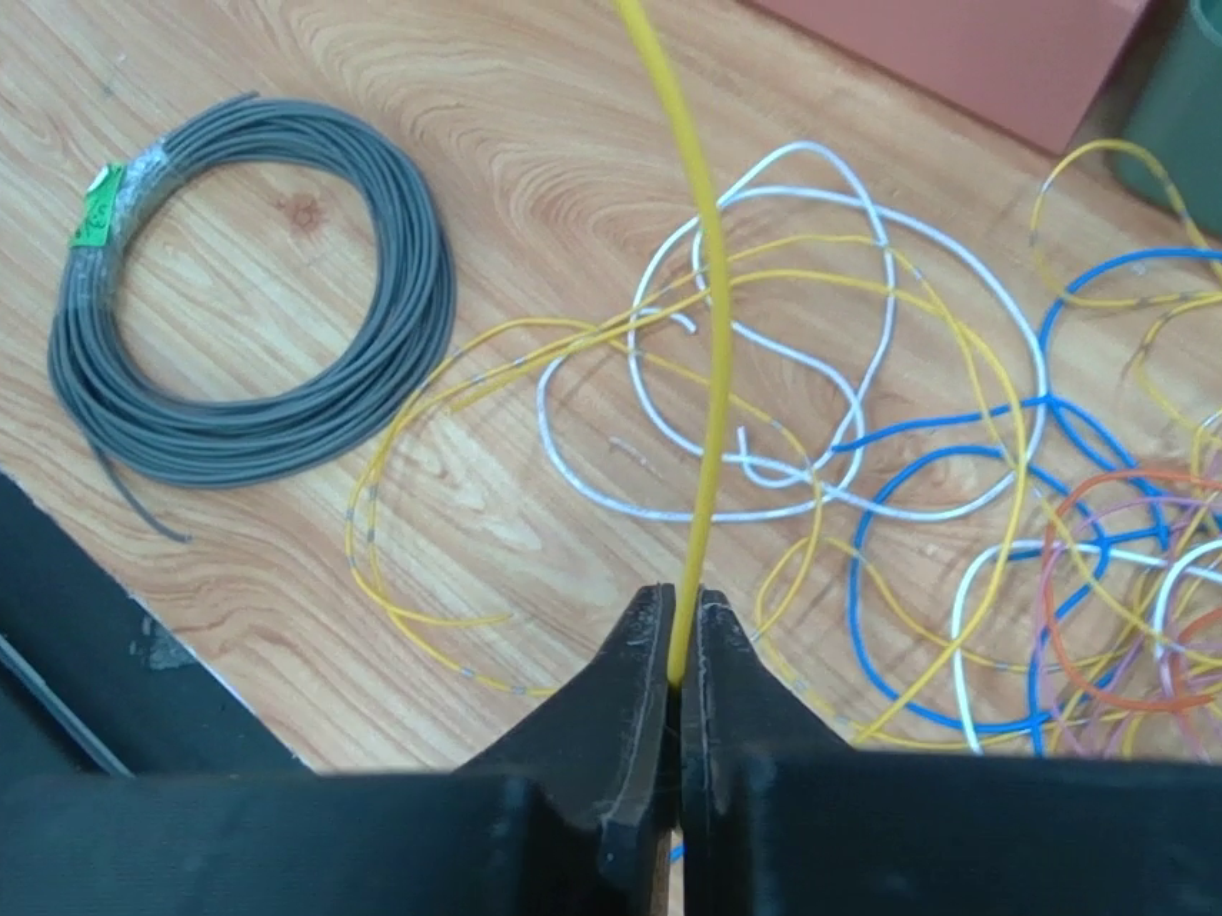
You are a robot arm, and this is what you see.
Tell me how wide the grey coil located at column 207, row 445 is. [centimeters]
Answer:
12.2cm
What's the camera's distance to the green tag located at column 99, row 197, in centimeters?
Answer:
27.9cm
